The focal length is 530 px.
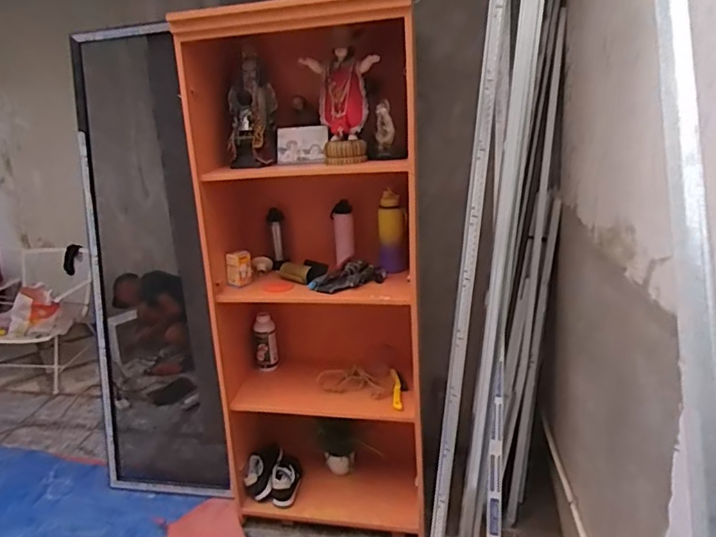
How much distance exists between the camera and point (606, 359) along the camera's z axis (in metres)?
1.581

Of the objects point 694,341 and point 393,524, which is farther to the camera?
point 393,524

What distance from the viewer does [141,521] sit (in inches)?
82.50

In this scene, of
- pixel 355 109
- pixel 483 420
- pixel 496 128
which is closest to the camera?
pixel 496 128

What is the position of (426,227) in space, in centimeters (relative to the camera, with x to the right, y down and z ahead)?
(27.3, -17.0, 222.6)

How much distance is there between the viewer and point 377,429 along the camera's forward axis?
203.4 centimetres

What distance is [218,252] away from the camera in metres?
1.790

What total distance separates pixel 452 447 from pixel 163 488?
1451 millimetres

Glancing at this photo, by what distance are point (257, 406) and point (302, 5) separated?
4.528ft

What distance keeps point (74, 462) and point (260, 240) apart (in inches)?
57.66

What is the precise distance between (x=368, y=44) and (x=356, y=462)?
1546mm

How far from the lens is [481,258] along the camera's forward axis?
4.287 feet

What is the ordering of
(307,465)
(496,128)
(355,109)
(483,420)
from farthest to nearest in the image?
(307,465)
(355,109)
(483,420)
(496,128)

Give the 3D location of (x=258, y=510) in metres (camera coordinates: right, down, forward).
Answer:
(-0.386, 0.922, 2.031)

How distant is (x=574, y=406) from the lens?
1.854 m

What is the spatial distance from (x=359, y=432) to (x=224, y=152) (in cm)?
116.5

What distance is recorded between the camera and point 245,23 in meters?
1.415

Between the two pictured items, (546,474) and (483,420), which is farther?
(546,474)

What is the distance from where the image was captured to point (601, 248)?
154.4 cm

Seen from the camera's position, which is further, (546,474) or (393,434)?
(546,474)

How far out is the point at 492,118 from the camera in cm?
121.1

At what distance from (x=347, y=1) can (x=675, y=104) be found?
1.070 metres

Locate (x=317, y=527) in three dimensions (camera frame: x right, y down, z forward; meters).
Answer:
(-0.165, 0.997, 2.080)
